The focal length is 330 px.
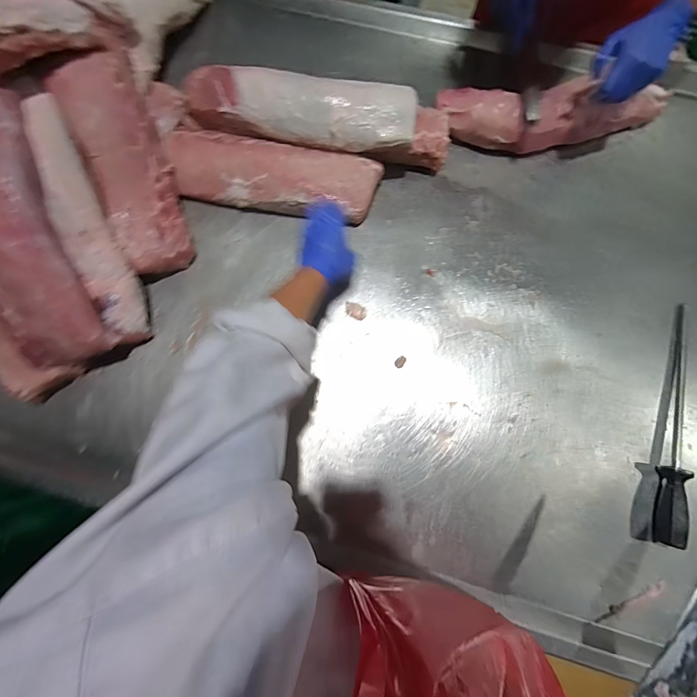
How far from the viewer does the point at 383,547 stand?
0.539 meters

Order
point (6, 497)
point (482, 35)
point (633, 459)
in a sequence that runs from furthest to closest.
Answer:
point (482, 35) > point (633, 459) > point (6, 497)

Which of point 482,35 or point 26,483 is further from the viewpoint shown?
point 482,35

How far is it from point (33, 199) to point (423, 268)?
2.064 feet

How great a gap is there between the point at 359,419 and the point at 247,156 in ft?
1.732

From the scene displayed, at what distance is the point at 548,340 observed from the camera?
0.609 meters

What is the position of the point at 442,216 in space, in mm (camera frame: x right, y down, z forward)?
(189, -265, 660)

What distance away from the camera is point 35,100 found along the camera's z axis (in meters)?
0.513

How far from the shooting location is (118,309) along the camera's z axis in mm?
565

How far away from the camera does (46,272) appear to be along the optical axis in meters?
0.480

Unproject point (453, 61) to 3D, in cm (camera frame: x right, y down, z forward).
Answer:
(23.1, -63.1, 72.1)

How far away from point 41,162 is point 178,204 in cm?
19.9

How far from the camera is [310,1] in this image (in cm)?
75.7

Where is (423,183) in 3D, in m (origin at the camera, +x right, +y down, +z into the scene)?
(0.155, -0.341, 0.678)

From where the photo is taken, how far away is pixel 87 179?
55.5cm

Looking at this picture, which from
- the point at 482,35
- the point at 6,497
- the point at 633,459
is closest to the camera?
the point at 6,497

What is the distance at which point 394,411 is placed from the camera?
1.918ft

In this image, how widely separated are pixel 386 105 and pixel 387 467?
63.9 cm

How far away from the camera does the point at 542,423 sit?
0.576 meters

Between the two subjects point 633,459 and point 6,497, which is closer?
point 6,497

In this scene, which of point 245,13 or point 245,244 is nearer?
point 245,244

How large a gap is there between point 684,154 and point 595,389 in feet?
1.802

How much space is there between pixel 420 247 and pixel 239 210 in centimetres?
37.6
